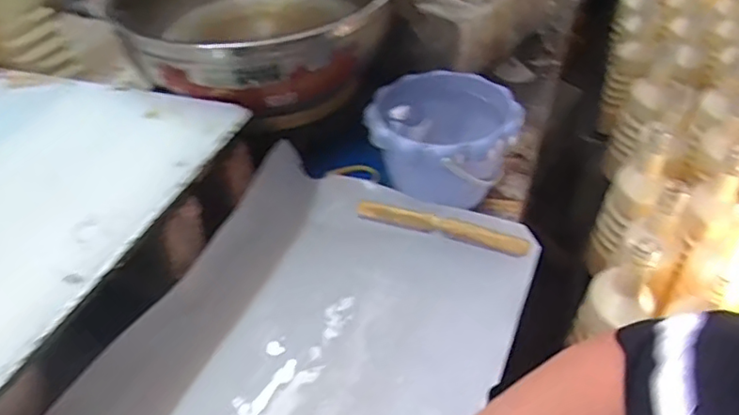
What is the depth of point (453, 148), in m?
0.621
